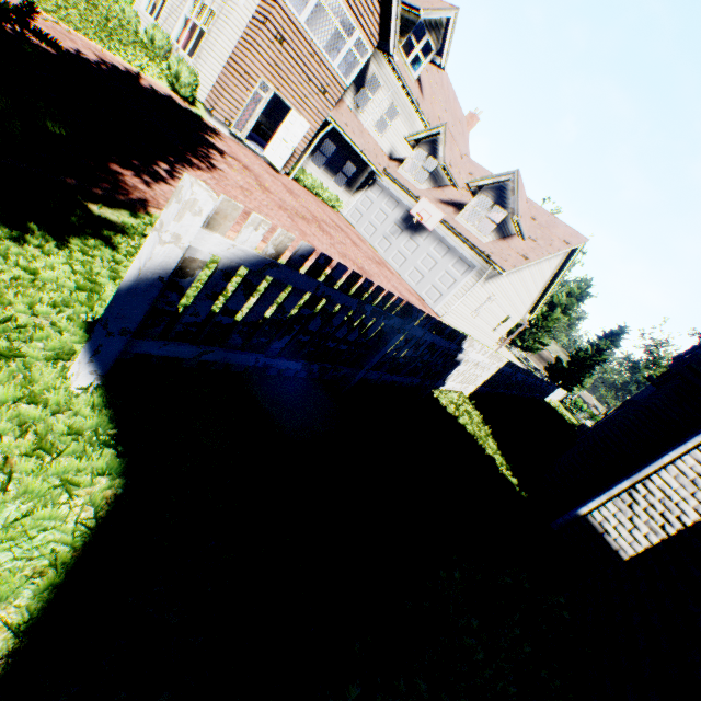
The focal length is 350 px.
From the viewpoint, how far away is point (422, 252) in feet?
60.4

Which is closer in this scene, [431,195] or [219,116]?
[219,116]

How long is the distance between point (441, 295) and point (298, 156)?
9563 mm

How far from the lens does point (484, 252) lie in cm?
1636

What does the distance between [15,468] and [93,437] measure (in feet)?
1.25

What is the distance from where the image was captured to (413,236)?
18.8 metres

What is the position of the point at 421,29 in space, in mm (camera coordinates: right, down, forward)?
(3644, -16581, 18078)

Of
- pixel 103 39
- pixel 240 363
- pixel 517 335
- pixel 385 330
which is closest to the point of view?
pixel 240 363

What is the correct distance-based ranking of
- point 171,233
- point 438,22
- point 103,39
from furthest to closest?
1. point 438,22
2. point 103,39
3. point 171,233

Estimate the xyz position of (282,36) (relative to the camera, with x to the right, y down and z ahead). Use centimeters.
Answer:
(-251, -1150, 1284)

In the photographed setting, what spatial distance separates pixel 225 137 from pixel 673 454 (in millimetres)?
16125

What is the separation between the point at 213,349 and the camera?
2.53 m

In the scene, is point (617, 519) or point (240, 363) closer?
point (240, 363)

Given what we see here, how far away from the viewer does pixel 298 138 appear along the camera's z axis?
15.0 m

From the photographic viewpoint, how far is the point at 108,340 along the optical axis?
6.32 ft

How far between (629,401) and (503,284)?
943cm

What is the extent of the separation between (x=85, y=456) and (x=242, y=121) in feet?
54.2

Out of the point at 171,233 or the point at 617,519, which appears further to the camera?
the point at 617,519

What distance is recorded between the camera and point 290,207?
1222cm

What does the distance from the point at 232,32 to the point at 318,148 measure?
5.90 metres

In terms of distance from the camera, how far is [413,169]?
20.6 meters

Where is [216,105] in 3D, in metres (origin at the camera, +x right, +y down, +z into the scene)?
(-5.14, -9.39, 13.44)

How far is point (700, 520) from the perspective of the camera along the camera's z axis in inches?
117
